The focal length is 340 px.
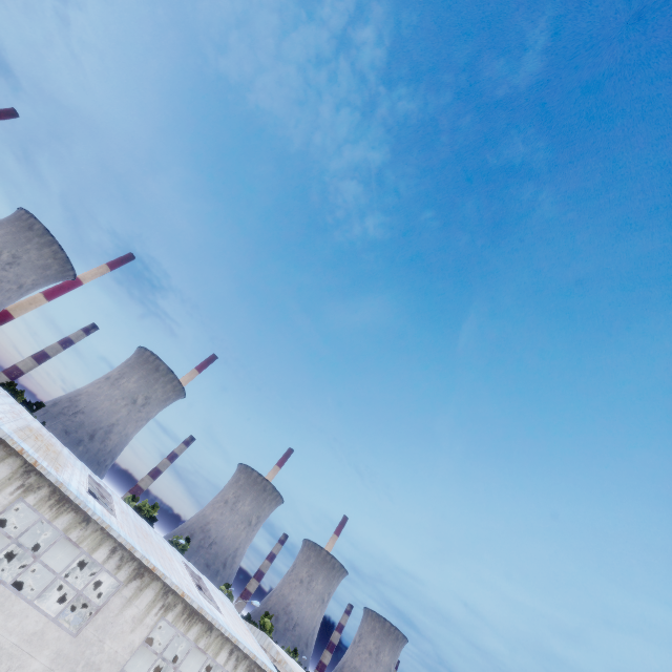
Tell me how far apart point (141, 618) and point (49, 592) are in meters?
16.7

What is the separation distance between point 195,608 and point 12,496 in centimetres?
921

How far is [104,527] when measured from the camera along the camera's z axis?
14070 mm

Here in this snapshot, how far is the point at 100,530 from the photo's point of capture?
46.8ft

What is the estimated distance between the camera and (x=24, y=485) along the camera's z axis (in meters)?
13.1

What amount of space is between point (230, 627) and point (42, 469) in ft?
40.1

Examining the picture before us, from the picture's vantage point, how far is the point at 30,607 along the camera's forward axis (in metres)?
12.6

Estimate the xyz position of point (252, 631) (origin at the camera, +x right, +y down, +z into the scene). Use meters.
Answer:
(-9.78, 34.64, 39.38)

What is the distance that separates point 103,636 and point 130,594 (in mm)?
1486

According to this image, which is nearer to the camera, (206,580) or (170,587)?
(170,587)

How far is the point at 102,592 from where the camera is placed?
26.0 meters

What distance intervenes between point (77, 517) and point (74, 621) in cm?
2979

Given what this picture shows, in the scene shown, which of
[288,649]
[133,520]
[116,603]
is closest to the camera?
[116,603]

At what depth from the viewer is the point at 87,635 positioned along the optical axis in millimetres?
13391

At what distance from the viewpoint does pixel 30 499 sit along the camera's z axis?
1312 centimetres

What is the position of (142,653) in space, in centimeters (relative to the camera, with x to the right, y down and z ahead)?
(-1360, 2230, 2359)

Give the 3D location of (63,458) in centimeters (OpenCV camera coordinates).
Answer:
(-1403, 630, 1730)

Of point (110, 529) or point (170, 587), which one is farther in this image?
point (170, 587)

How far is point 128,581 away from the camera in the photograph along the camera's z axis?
14.5 m

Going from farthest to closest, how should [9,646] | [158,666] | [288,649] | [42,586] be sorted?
[288,649], [42,586], [158,666], [9,646]

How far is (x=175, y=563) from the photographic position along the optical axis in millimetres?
19109

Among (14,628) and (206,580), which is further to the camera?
(206,580)

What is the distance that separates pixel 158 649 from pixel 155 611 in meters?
13.0
